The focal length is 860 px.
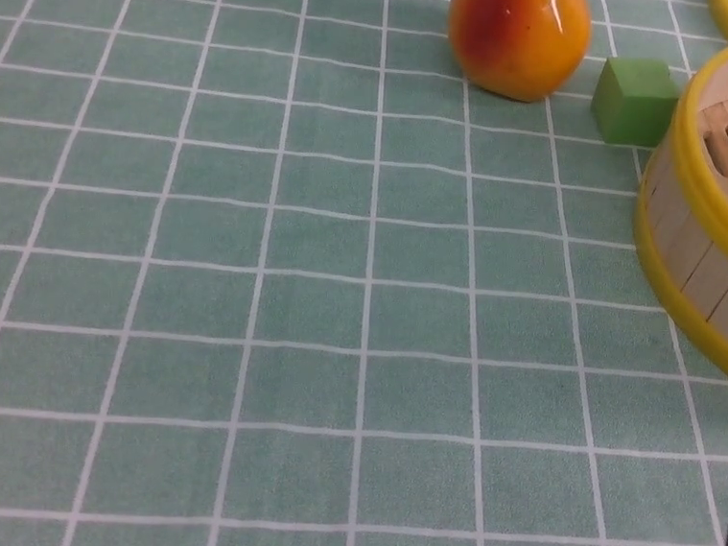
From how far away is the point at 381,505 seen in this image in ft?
1.056

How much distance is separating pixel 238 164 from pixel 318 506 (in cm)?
18.4

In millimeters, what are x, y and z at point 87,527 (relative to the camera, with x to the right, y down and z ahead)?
(-94, 88, 310)

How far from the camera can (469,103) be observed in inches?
19.04

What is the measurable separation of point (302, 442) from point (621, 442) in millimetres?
130

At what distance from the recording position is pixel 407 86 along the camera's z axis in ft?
1.602

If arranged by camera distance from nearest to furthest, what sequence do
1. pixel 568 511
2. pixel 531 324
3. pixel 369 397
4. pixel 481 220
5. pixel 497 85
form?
pixel 568 511 < pixel 369 397 < pixel 531 324 < pixel 481 220 < pixel 497 85

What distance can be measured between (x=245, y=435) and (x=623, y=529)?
0.150 meters

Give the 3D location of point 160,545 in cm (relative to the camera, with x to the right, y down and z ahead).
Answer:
(-6.9, 9.4, 30.7)

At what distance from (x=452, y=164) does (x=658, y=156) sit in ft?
0.343

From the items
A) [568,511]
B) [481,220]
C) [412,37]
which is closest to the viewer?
[568,511]

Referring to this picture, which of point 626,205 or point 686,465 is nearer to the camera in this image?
point 686,465

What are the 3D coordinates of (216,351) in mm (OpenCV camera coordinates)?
(-60, 32, 361)

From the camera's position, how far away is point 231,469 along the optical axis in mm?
327

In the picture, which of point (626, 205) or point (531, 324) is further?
point (626, 205)

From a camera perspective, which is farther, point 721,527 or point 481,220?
point 481,220

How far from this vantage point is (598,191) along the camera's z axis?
44.7 centimetres

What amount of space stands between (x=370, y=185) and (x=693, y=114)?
0.518ft

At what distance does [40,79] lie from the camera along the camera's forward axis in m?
0.462

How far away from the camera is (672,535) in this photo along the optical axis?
322 millimetres

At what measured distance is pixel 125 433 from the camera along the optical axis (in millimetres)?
334

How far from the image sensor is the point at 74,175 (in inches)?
16.51

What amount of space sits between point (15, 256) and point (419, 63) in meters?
0.242
